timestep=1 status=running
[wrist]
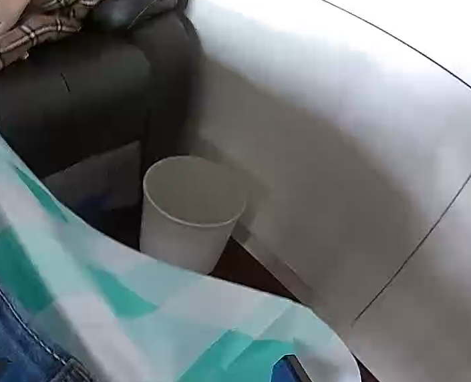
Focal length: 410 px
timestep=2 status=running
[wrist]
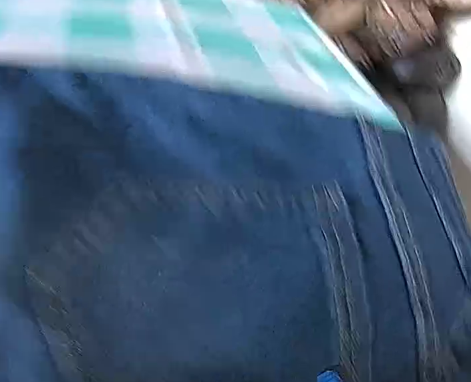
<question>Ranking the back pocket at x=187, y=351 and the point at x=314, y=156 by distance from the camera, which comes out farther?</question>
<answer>the point at x=314, y=156</answer>
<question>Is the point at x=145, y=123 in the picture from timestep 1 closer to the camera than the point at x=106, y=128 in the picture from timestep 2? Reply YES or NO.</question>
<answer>NO</answer>
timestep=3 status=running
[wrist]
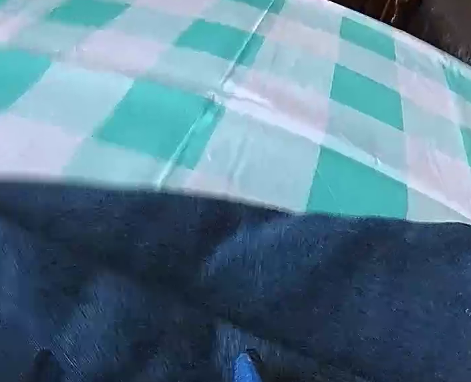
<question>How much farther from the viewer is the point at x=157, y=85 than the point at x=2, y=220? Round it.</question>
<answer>~0.11 metres</answer>
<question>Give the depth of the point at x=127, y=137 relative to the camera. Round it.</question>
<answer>~0.21 metres</answer>
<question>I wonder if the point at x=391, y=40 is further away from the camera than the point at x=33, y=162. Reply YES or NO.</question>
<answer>YES</answer>
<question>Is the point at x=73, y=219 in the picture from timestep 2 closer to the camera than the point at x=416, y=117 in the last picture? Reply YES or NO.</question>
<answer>YES</answer>
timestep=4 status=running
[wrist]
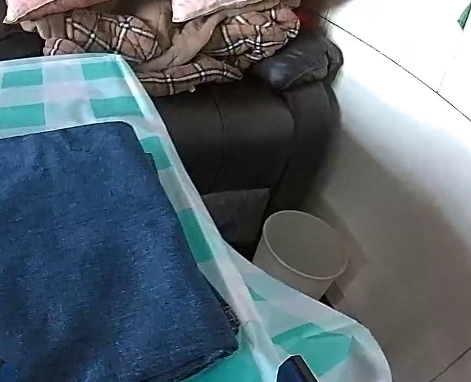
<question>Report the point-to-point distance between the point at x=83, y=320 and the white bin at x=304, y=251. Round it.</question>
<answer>~0.92 metres</answer>
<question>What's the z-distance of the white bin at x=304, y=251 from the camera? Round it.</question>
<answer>~1.09 metres</answer>
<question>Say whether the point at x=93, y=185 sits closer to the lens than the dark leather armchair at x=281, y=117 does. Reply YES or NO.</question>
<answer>YES</answer>
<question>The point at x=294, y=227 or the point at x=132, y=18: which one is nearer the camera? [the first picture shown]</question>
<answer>the point at x=132, y=18</answer>
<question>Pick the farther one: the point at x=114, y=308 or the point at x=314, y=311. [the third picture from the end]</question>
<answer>the point at x=314, y=311</answer>
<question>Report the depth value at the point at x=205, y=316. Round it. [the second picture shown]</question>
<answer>~0.15 metres</answer>
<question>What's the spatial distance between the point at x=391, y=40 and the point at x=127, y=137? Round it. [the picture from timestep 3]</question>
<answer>~0.31 metres</answer>
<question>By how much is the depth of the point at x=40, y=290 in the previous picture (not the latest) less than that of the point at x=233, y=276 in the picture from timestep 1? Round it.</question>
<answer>0.90 metres</answer>
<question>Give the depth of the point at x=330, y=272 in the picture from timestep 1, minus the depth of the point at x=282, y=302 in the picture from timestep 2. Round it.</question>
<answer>0.76 metres</answer>
